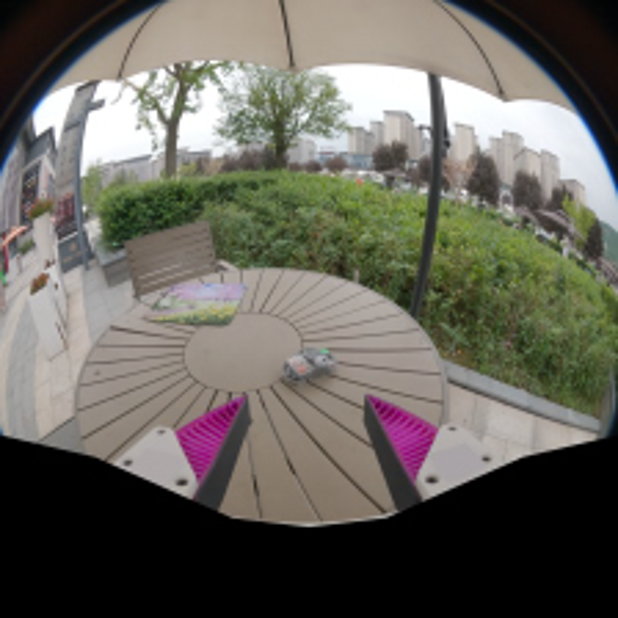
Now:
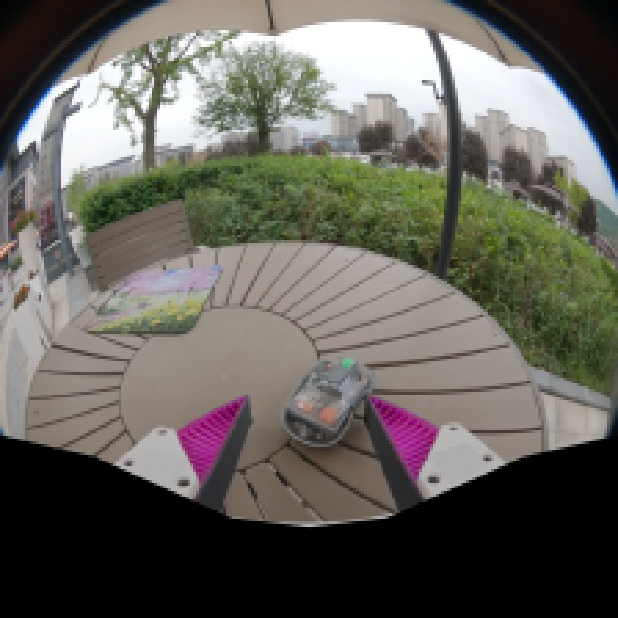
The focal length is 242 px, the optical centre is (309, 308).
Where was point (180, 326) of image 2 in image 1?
[222, 322]
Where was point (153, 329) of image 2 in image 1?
[202, 322]
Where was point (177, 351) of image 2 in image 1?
[221, 336]
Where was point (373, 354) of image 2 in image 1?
[335, 345]
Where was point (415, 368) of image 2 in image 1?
[357, 354]
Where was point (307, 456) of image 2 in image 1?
[291, 387]
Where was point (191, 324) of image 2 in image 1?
[228, 321]
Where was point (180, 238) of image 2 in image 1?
[206, 253]
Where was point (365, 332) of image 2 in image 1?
[333, 333]
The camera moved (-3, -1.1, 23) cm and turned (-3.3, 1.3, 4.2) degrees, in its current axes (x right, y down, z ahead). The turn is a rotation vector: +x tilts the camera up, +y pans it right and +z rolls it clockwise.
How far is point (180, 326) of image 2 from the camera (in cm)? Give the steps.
Same point in image 1: (222, 322)
Lens distortion: too large to triangulate
Depth by eye: about 32.2 cm
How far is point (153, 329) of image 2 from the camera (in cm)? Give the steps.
Same point in image 1: (202, 322)
Lens distortion: too large to triangulate
Depth by eye: about 31.5 cm
